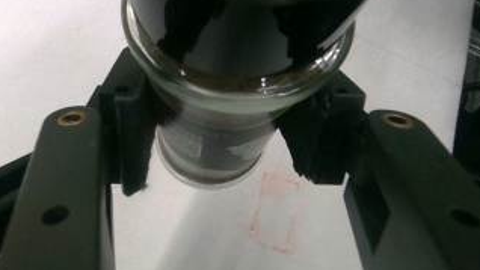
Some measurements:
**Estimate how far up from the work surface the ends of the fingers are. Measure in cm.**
11.4

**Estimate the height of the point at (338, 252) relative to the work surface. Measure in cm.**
0.0

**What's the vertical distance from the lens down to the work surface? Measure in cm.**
20.6

